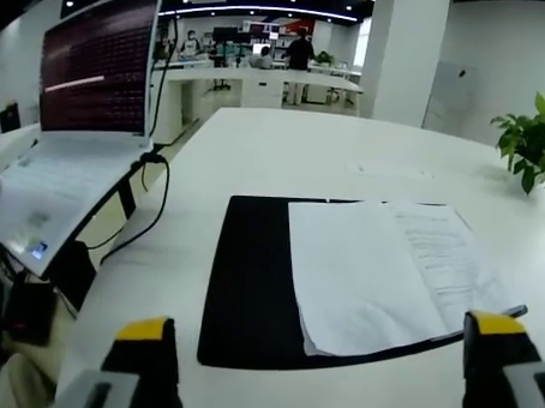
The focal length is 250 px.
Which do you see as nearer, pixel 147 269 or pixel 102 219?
pixel 147 269

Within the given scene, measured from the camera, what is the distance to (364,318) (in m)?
0.265

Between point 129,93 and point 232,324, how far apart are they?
33.9 centimetres

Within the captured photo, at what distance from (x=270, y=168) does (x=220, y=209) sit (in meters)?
0.189

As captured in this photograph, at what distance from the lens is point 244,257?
0.356m

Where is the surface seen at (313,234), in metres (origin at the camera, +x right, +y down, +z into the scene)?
(0.065, 0.049, 0.396)

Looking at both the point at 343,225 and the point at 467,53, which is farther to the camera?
the point at 467,53

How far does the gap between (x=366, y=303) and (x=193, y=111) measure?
131.88 inches

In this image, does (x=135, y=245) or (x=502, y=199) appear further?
(x=502, y=199)

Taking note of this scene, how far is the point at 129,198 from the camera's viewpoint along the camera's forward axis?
51.5cm

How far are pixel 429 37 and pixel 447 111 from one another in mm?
1136

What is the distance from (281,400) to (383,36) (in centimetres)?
309.8

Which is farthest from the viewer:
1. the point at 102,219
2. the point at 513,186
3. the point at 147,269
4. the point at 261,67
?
the point at 261,67

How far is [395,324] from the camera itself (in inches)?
9.89

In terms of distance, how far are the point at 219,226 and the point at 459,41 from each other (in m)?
3.951

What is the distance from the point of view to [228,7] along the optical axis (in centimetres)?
494.1

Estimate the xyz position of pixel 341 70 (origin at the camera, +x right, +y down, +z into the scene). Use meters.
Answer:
(1.320, -2.782, 4.567)

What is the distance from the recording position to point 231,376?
21.3 cm

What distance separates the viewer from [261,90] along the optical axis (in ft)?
7.234

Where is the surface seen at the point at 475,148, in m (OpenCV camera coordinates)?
(1.042, -0.302, 0.981)

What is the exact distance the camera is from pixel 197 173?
0.561m

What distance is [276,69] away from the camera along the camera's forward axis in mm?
3978

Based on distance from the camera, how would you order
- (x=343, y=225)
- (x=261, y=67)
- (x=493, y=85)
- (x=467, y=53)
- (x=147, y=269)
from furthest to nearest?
(x=261, y=67)
(x=467, y=53)
(x=493, y=85)
(x=343, y=225)
(x=147, y=269)
